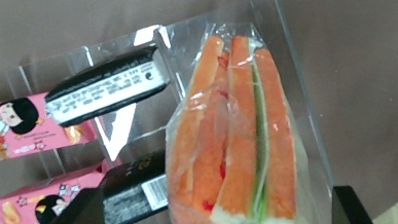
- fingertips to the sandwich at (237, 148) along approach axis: 7mm.
